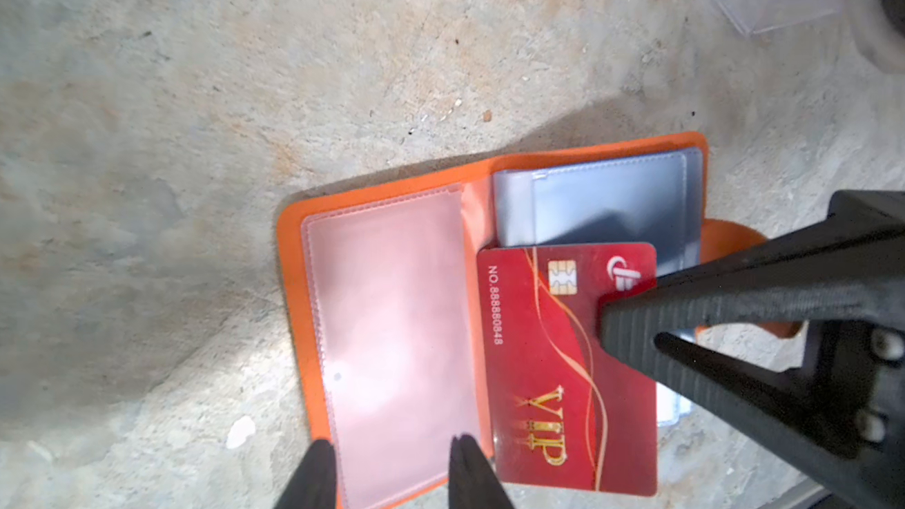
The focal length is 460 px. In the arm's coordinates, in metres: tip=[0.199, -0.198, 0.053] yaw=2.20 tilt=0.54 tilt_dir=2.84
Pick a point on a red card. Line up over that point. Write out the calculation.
Red card: at (573, 409)
Where the gripper would land: (313, 355)
Offset right in the picture ≈ 0.084 m
Offset up in the picture ≈ -0.026 m
Picture right, in the arm's axes = (cos(yaw), sin(yaw)) = (cos(2.20), sin(2.20)) = (-0.589, 0.808)
Picture up, in the arm's axes = (-sin(yaw), cos(yaw)) = (-0.808, -0.589)
Move = offset right × picture right + offset up × picture up = 0.084 × (-0.589, 0.808) + (-0.026) × (-0.808, -0.589) = (-0.028, 0.083) m
New position = tip + move = (0.199, -0.198) + (-0.028, 0.083) = (0.171, -0.115) m
Length of the move = √((-0.028)² + 0.083²) = 0.088 m
Already lined up (within 0.02 m)? 0.088 ≥ 0.02, so no
